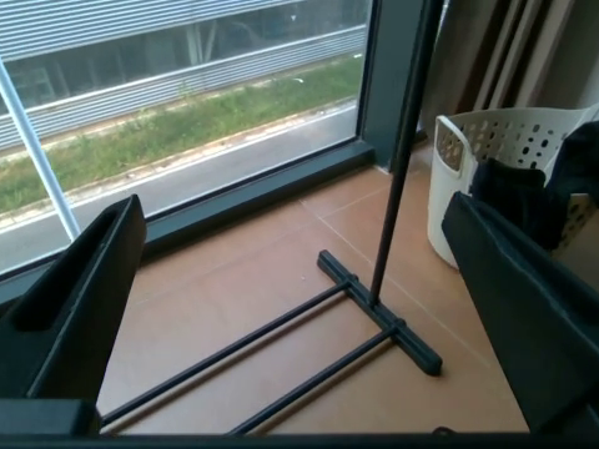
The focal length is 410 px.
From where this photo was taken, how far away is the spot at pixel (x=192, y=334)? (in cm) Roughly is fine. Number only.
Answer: 97
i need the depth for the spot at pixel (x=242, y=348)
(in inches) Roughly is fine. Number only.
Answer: 37
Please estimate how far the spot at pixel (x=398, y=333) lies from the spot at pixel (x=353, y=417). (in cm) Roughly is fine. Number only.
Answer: 21
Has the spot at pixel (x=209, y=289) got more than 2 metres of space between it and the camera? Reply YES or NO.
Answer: NO
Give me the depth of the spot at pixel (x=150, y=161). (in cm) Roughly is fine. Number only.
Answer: 121
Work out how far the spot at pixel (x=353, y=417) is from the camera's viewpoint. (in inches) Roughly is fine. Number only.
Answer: 33
